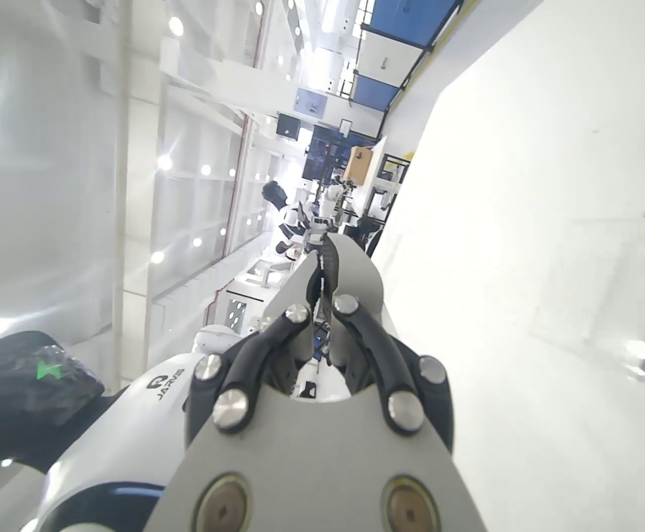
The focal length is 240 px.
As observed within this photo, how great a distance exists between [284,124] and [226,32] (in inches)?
67.86

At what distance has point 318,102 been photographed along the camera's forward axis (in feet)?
14.685

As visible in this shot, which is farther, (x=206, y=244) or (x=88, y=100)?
(x=206, y=244)

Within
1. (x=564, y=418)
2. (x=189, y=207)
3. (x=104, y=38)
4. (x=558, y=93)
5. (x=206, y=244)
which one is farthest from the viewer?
(x=206, y=244)

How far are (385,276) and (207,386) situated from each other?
0.633 m

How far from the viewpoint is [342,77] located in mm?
4947

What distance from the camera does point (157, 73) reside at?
2969mm

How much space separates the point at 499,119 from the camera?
36.1cm

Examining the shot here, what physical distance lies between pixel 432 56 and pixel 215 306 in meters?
6.436

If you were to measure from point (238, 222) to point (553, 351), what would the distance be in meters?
6.496

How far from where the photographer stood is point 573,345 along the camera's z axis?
182 millimetres

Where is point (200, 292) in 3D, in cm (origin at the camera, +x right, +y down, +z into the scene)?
(-281.0, 87.4, 504.7)

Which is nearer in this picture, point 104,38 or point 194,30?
point 104,38

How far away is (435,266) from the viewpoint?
0.422m

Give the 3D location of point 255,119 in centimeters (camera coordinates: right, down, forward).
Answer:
(-166.8, -319.1, 539.1)

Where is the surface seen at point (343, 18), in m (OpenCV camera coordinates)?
(0.347, -4.615, 4.465)

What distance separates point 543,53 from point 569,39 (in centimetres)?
3.8

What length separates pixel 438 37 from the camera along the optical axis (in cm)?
282.9

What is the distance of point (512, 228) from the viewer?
27.5 centimetres

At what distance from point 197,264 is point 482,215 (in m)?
5.757

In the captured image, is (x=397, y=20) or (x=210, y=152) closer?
(x=397, y=20)

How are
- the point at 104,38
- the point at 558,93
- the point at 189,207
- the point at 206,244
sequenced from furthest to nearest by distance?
the point at 206,244
the point at 189,207
the point at 104,38
the point at 558,93

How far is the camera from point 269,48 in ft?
16.453
